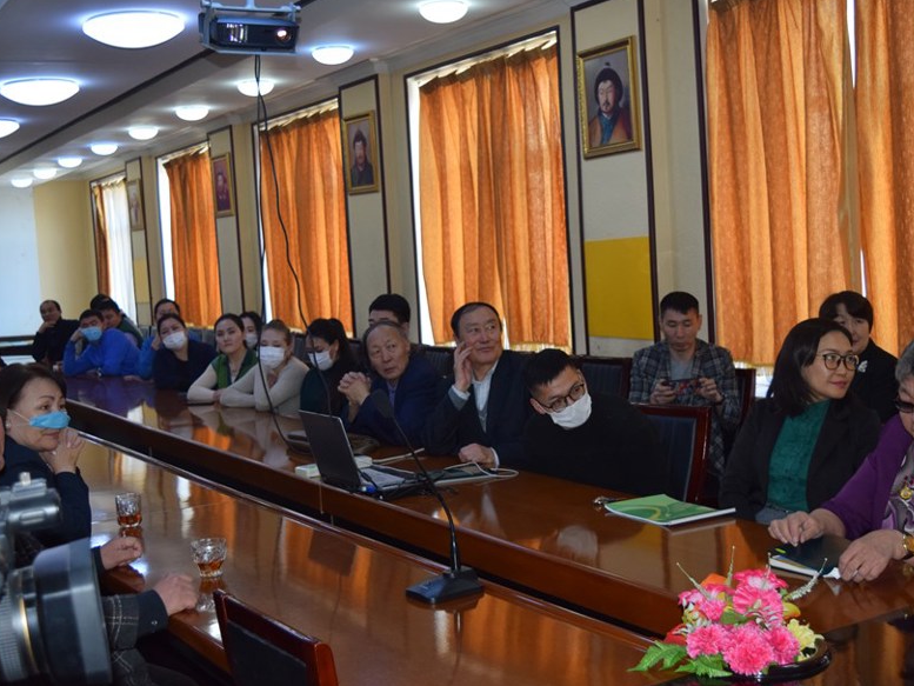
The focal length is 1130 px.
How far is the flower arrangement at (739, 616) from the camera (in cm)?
174.6
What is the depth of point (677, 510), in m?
2.85
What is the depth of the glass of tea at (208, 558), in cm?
255.3
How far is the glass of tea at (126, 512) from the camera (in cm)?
309.0
